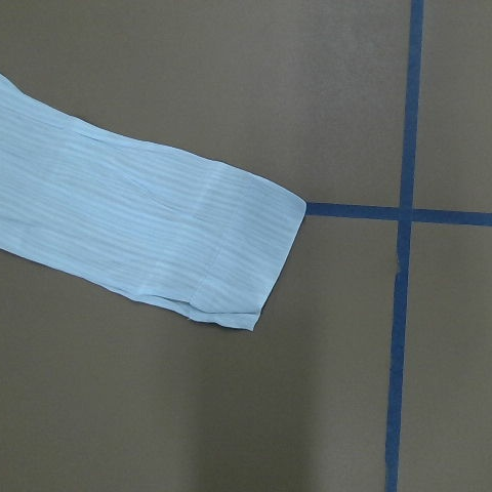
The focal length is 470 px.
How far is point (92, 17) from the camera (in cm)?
39.4
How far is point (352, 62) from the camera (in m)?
0.37
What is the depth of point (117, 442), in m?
0.35
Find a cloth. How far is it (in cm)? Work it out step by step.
Pixel: (183, 233)
Endpoints: (80, 276), (138, 140)
Size in the image = sqrt((138 - 80)^2 + (276 - 140)^2) = 148 px
Real size ≈ 11.6 cm
Distance = focal length * real size / size in the image = 470 * 11.6 / 148 = 36.8 cm
